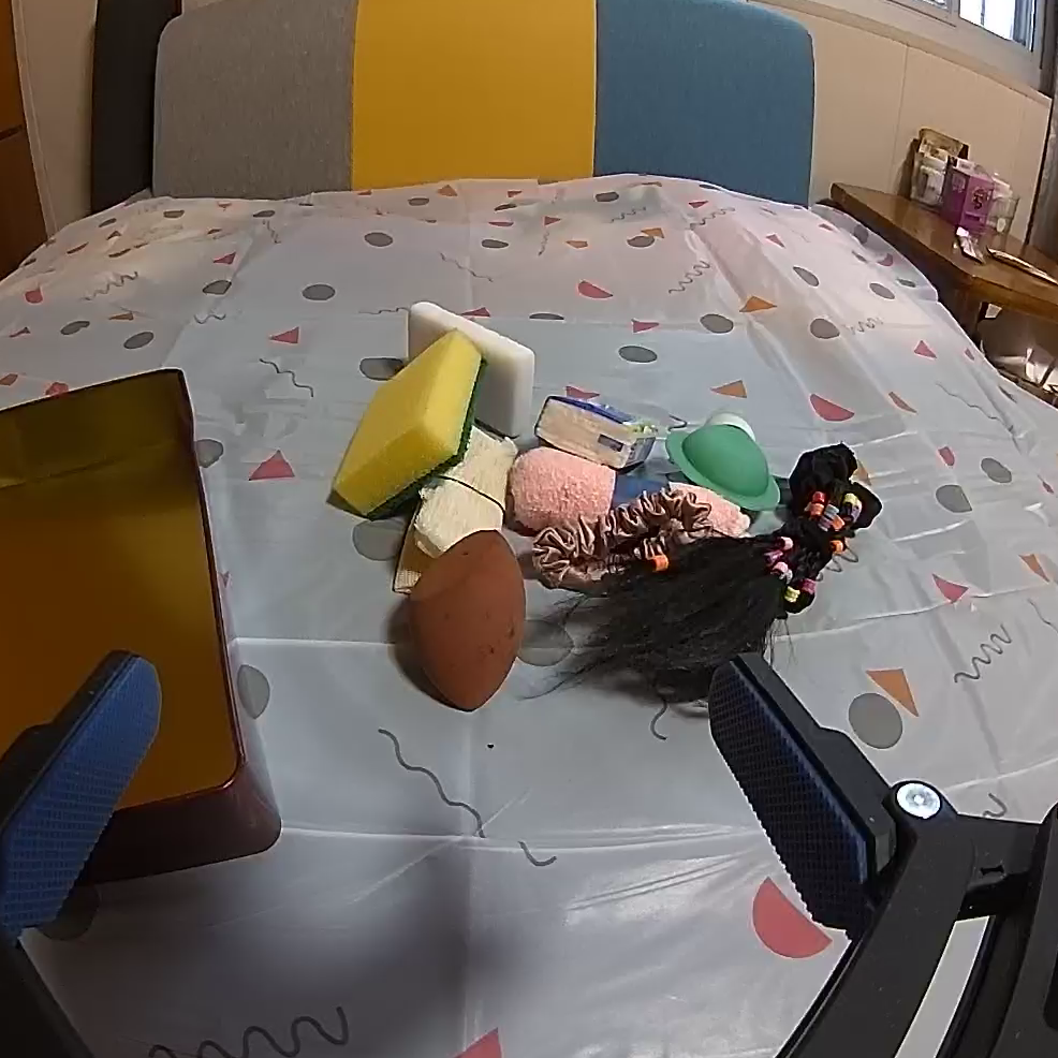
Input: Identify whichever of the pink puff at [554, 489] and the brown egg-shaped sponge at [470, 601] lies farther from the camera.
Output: I'd go with the pink puff.
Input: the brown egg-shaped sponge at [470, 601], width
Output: roughly 4.5 cm
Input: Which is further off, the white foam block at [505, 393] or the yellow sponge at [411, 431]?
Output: The white foam block is farther.
